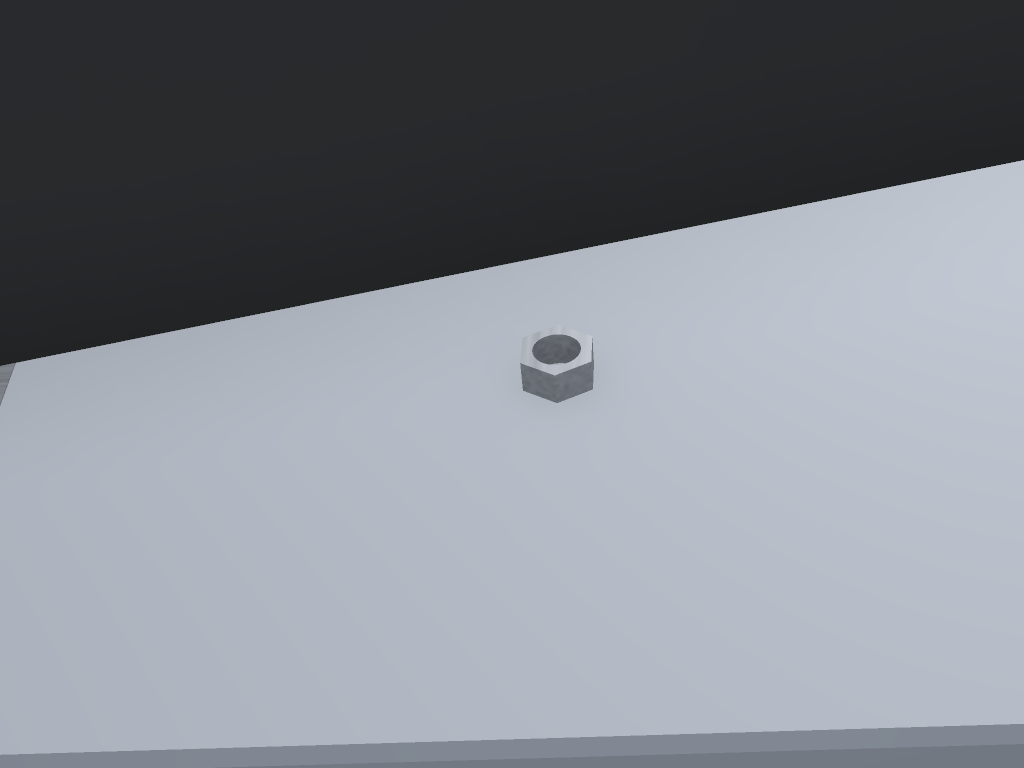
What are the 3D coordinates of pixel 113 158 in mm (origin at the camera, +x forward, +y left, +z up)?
(290, 72, 41)

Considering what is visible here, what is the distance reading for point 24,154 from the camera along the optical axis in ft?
0.937

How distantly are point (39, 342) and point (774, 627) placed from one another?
0.154m

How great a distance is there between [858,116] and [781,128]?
1.6cm

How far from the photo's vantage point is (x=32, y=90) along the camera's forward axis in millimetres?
279

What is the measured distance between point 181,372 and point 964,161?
166 millimetres

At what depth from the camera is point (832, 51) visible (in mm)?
311

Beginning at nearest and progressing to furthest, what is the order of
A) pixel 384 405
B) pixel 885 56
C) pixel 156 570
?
pixel 156 570
pixel 384 405
pixel 885 56

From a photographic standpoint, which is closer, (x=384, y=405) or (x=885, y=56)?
(x=384, y=405)

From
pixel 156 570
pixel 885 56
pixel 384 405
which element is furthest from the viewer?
pixel 885 56

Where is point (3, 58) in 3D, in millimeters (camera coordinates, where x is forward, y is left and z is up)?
(274, 87, 56)

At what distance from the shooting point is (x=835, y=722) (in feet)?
0.758

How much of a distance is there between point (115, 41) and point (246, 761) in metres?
0.125

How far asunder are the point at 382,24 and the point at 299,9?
1.5 centimetres

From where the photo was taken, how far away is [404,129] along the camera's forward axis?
0.985 ft

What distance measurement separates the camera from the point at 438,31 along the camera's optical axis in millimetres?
289

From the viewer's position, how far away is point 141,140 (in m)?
0.289

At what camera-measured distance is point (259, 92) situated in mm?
289

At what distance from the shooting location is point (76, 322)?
31.0 centimetres

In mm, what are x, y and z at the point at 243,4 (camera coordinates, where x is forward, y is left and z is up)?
(278, 47, 66)

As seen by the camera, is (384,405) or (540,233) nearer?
(384,405)

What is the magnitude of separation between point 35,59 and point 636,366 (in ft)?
0.391
